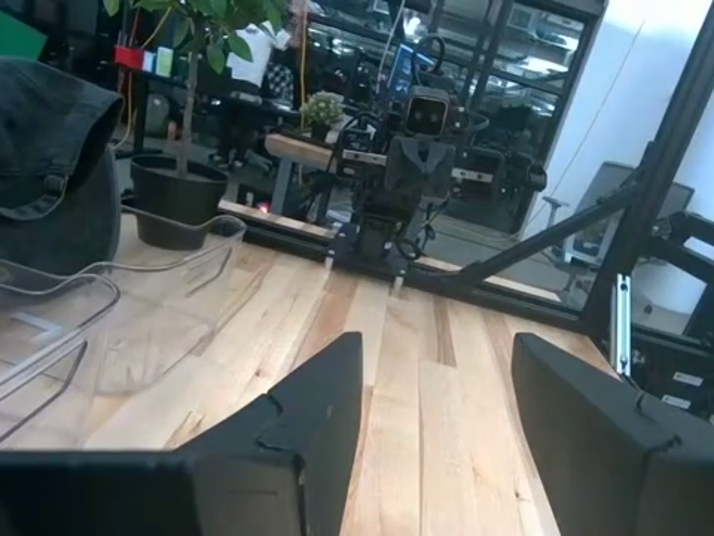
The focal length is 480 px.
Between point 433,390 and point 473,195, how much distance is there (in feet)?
0.768

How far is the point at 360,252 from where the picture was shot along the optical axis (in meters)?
0.738

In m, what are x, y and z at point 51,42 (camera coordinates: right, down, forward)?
(-2.290, -1.697, 3.815)

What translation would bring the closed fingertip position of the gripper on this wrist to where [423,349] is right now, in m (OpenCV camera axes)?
(0.057, 0.073, 0.440)

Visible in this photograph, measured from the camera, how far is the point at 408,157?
20.41 inches

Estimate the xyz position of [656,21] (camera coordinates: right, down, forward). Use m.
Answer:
(2.245, -1.848, 3.418)

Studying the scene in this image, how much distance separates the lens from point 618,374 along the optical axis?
0.615m

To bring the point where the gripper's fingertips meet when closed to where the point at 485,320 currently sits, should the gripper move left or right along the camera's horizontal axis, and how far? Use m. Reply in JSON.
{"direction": "right", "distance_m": 0.167}

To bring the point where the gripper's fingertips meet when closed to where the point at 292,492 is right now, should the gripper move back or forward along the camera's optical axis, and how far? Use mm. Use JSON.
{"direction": "back", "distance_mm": 51}

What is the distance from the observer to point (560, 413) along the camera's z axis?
0.079 metres

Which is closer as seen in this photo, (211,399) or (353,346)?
(353,346)

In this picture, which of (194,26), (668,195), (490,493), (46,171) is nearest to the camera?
(490,493)

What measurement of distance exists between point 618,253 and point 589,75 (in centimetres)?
371.1

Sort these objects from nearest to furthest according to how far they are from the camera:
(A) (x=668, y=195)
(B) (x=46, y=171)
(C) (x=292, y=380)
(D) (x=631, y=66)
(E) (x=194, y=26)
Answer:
(C) (x=292, y=380)
(B) (x=46, y=171)
(E) (x=194, y=26)
(A) (x=668, y=195)
(D) (x=631, y=66)

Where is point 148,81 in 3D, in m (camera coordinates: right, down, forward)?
(-1.677, -1.507, 4.032)

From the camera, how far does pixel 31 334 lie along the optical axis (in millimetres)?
407

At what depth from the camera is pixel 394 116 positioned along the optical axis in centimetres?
59.1

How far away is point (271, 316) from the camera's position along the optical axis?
0.536 m

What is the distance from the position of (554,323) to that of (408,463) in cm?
44.9

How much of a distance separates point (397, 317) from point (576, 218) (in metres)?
0.302

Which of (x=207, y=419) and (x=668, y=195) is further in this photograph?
(x=668, y=195)

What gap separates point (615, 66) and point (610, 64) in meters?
0.036

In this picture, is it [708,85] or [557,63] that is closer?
[708,85]

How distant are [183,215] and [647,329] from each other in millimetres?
716

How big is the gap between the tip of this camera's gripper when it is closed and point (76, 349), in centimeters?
21.1

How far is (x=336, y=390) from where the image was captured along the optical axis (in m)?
0.077

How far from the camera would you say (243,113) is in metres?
3.682
